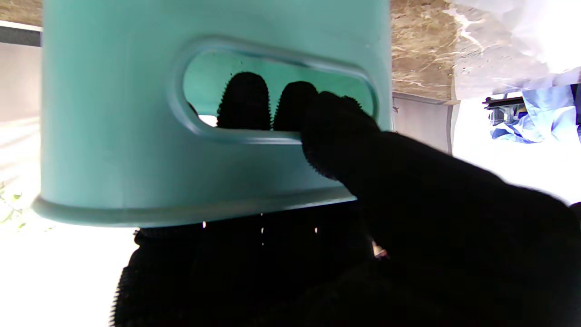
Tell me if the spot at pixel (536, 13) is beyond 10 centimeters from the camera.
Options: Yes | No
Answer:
Yes
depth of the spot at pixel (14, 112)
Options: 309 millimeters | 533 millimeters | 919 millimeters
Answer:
309 millimeters
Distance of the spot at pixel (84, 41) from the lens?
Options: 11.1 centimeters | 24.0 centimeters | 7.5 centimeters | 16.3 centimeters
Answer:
7.5 centimeters
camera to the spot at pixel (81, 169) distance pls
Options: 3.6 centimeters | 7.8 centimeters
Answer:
7.8 centimeters
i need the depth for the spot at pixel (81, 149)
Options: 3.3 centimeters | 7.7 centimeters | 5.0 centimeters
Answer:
7.7 centimeters
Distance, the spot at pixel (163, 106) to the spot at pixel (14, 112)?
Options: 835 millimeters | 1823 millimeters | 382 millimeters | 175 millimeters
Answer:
382 millimeters
